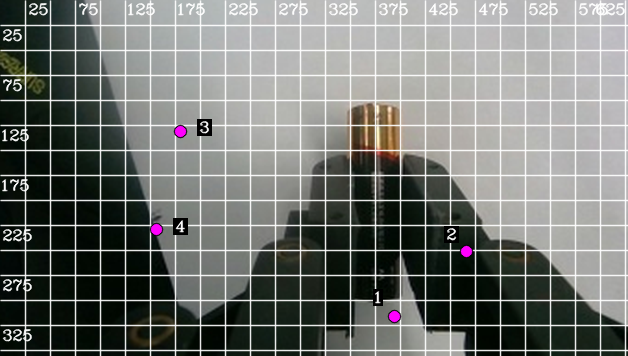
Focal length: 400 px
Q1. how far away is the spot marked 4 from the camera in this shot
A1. 0.134m

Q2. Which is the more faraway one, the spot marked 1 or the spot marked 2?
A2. the spot marked 1

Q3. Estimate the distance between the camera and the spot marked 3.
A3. 0.140m

